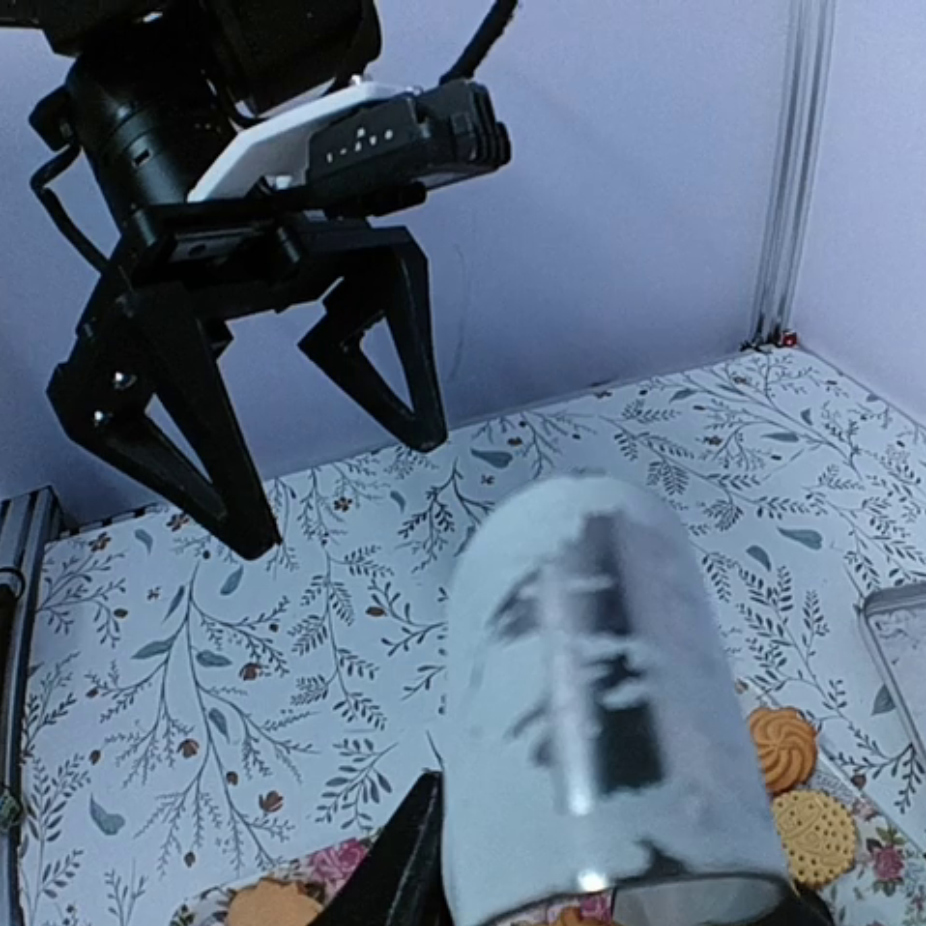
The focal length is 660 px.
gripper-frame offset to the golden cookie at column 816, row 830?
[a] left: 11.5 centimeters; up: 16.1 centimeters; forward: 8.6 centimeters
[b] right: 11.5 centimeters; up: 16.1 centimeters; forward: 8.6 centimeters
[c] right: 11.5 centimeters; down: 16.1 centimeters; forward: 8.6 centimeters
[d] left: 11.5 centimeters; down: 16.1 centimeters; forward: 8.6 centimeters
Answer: [c]
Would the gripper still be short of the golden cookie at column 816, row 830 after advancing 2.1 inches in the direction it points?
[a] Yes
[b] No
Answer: [a]
